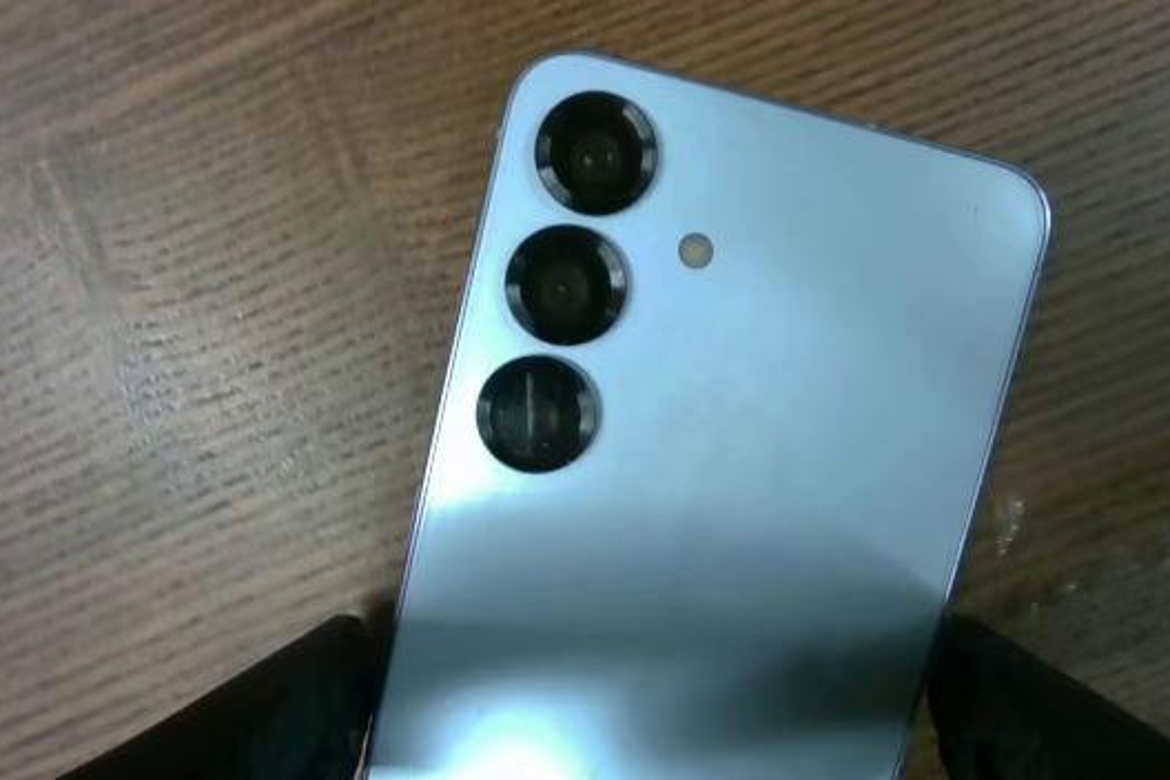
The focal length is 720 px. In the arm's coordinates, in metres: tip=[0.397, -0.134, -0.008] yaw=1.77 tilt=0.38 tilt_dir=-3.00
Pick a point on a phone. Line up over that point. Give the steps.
Phone: pixel (703, 444)
Spot straight below the gripper: (652, 655)
Offset right in the image ≈ 0.006 m
Offset up in the image ≈ 0.028 m
Image right, in the arm's axes = (cos(yaw), sin(yaw)) = (cos(1.77), sin(1.77)) = (-0.198, 0.980)
Image up, in the arm's axes = (-sin(yaw), cos(yaw)) = (-0.980, -0.198)
Move = offset right × image right + offset up × image up = 0.006 × (-0.198, 0.980) + 0.028 × (-0.980, -0.198) = (-0.029, 0.000) m
Goal = tip + move = (0.397, -0.134) + (-0.029, 0.000) = (0.368, -0.134) m
Distance to move = √((-0.029)² + 0.000²) = 0.029 m
Already lined up (within 0.02 m)? 0.029 ≥ 0.02, so no
